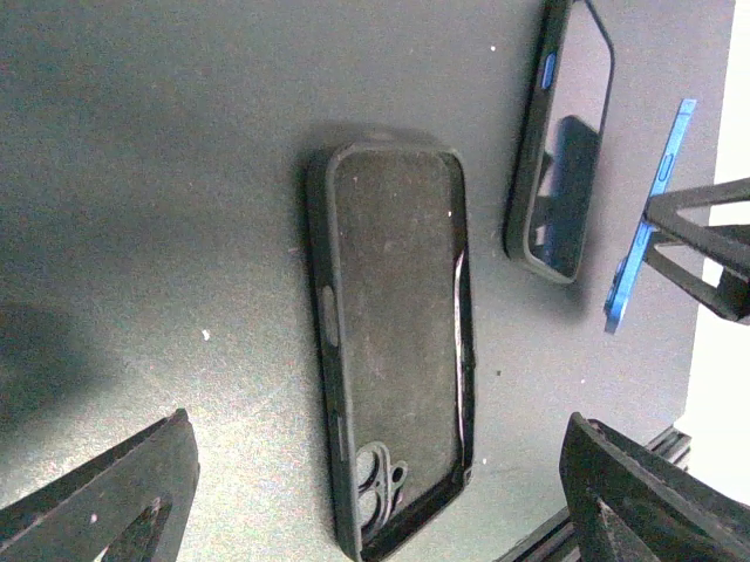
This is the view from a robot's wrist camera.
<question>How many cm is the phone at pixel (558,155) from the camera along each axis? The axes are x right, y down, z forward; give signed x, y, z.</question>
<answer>9.5, -6.7, 23.8</answer>
